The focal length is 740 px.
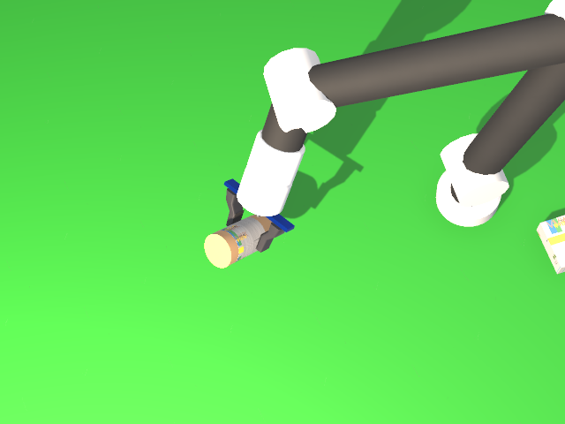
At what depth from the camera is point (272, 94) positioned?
0.870 m

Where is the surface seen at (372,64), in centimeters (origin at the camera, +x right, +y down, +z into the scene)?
(10.1, -16.4, 82.2)

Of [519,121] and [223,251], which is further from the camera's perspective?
[223,251]

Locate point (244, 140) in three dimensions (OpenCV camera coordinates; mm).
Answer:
(-61, -115, 1187)

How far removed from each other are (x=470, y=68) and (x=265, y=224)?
35.6 cm

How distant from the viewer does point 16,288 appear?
1.139 metres

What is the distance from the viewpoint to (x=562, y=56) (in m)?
0.760

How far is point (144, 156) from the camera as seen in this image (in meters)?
1.200

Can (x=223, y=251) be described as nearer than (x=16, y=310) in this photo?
Yes

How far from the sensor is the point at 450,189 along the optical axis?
3.514 ft

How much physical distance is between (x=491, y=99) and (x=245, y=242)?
474 mm

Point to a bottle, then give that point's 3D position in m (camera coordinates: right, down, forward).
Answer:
(236,240), at (-0.060, 0.037, 0.958)

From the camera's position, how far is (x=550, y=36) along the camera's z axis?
2.470 feet

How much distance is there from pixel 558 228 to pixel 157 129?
64.2 centimetres

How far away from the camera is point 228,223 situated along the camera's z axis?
100.9 centimetres

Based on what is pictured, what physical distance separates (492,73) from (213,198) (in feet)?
1.673

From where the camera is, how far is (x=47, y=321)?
3.645 feet

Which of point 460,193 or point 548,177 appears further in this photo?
point 548,177
